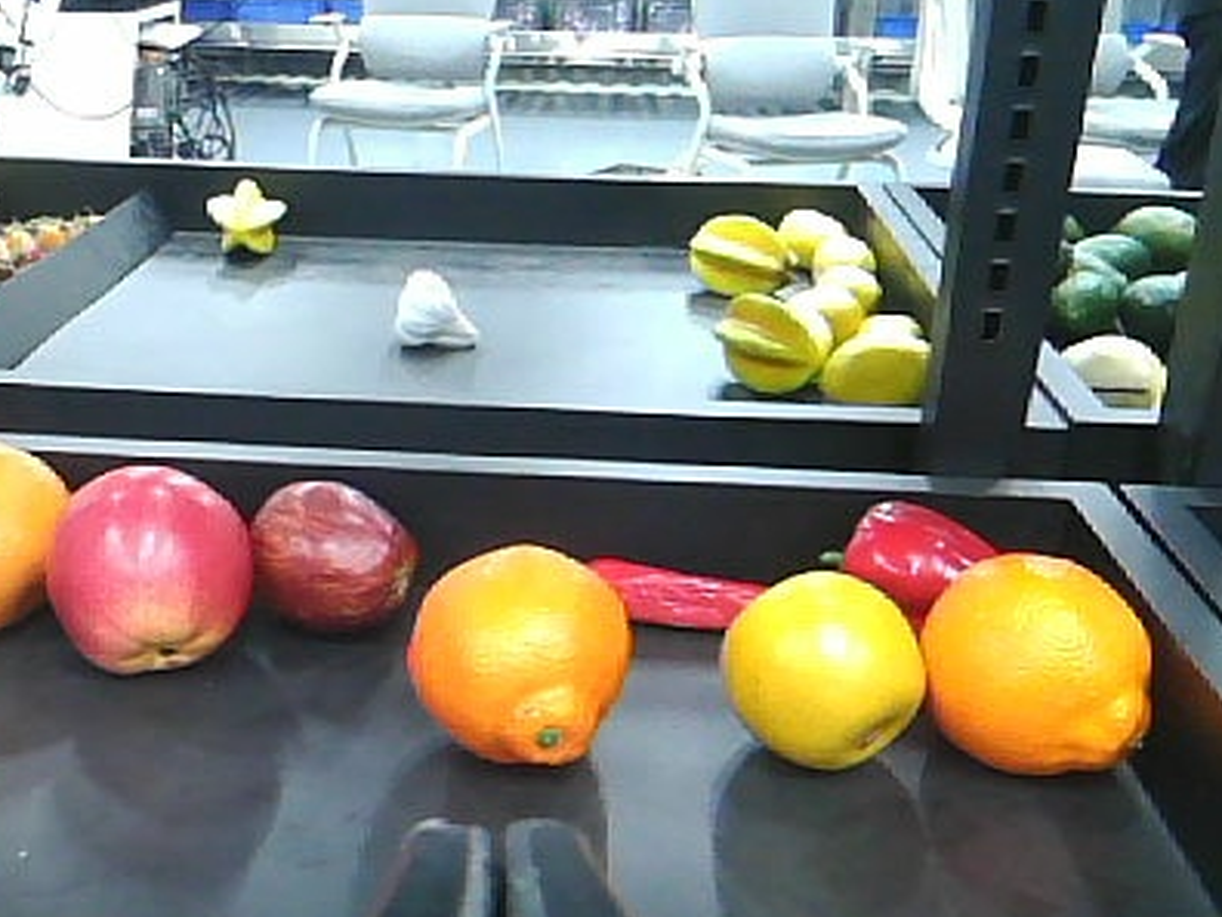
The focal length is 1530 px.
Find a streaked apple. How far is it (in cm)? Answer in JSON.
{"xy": [152, 551], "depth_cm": 67.6}
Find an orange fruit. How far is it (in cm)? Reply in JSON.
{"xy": [516, 659], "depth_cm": 60.6}
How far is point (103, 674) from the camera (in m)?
0.71
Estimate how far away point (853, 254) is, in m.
1.32
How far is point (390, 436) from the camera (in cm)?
88.5
